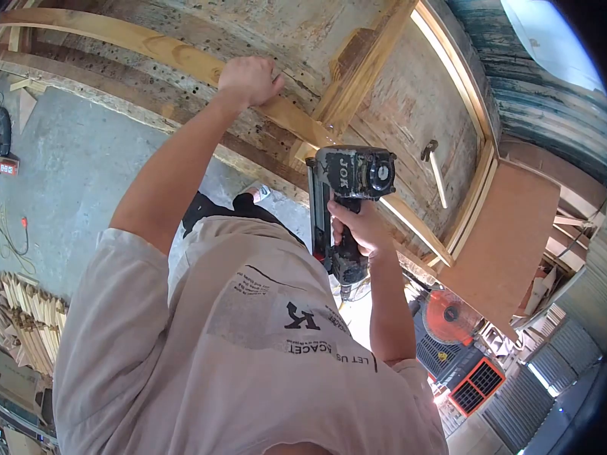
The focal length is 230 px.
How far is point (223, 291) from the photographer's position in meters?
0.238

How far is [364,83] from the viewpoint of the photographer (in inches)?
16.97

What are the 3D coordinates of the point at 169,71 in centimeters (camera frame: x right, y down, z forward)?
(-25.7, -31.9, 32.9)

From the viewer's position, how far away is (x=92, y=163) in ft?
2.552

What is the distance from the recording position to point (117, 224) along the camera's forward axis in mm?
168

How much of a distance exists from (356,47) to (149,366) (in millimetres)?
680

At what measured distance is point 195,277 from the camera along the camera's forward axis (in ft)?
0.799

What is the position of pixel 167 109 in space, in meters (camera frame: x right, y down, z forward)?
(-0.240, -0.221, 0.332)

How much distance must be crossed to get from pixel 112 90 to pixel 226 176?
3.028 feet

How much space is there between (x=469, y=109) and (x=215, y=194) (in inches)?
53.25

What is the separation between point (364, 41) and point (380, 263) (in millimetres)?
529

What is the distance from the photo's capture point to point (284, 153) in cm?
51.8

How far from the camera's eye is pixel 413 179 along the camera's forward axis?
2.520ft

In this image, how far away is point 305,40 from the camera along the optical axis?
0.421 meters

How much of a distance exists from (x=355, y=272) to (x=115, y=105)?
57.0 cm

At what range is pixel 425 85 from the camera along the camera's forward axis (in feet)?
2.067

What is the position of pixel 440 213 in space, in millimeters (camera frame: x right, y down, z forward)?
(635, -68, 937)

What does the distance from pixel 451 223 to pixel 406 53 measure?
820mm
